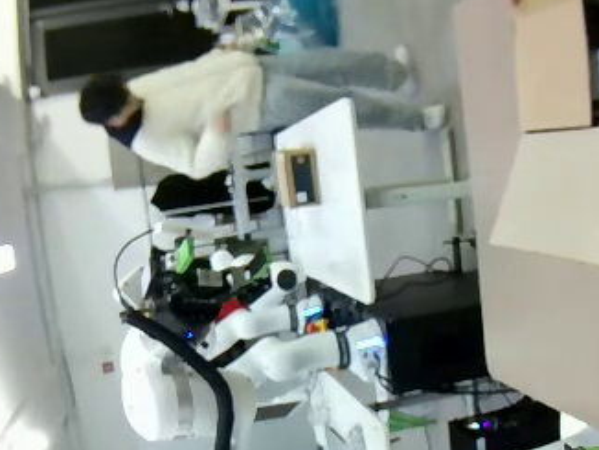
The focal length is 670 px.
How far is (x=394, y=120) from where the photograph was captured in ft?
9.67

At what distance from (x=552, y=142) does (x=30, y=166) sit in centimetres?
529.2

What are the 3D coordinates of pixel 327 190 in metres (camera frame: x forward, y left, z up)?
(2.019, -0.085, 0.107)

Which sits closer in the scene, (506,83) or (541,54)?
(541,54)

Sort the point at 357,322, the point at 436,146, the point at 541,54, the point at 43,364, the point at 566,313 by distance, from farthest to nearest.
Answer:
the point at 43,364 > the point at 436,146 > the point at 357,322 > the point at 566,313 > the point at 541,54

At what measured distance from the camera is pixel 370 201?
73.70 inches

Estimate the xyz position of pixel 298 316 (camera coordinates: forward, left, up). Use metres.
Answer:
(2.566, 0.005, -0.354)

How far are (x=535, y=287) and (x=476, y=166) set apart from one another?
0.742 ft

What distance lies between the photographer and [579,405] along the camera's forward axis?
78.4cm

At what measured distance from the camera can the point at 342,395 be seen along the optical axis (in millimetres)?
2287

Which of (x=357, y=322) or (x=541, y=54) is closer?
(x=541, y=54)

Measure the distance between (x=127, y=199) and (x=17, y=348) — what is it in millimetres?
1721

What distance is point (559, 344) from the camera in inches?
32.34

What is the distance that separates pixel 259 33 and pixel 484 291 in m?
3.62

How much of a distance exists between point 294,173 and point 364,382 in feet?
2.50

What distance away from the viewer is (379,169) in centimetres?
364.9

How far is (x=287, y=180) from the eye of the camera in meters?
2.19

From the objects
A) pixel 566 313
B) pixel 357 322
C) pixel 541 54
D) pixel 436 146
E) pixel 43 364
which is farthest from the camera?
pixel 43 364

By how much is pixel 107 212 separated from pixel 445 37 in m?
3.48

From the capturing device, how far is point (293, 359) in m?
2.12

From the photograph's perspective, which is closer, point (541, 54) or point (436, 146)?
point (541, 54)

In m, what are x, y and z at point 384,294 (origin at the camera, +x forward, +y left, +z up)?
(2.371, -0.305, -0.248)

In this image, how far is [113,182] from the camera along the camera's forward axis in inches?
214.14
